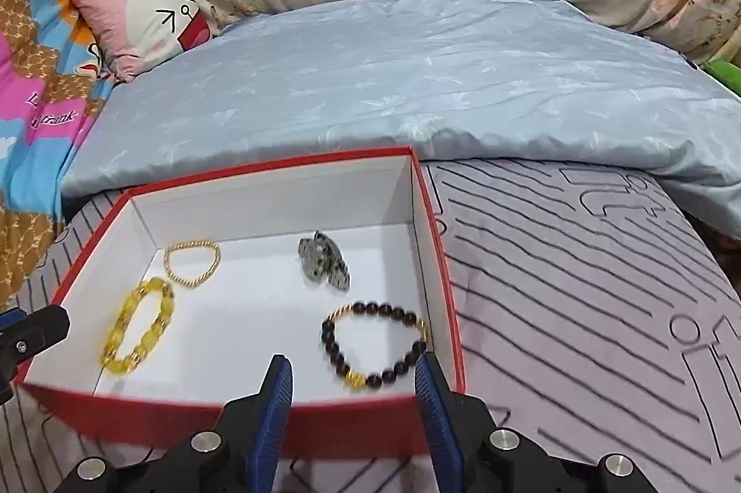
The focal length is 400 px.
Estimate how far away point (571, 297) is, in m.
0.23
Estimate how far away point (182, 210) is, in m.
0.29
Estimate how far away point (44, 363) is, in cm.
17.6
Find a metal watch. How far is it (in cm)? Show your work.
Position in the image: (325, 261)
Edge pixels: (311, 236), (332, 286)
Apparent span = √((332 − 311)² + (286 − 236)²) = 54 px
Physical span ≈ 3.8 cm
Depth = focal length × physical span ÷ apparent span = 400 × 3.8 ÷ 54 = 28.1 cm
